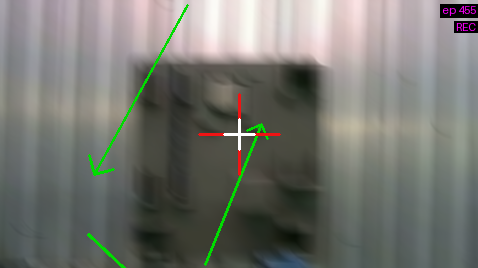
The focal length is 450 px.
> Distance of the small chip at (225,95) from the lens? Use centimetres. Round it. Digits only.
48
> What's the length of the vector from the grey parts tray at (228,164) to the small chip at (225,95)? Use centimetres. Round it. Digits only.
7
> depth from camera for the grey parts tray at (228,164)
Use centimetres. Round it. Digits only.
49
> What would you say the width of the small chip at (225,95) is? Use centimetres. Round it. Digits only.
3
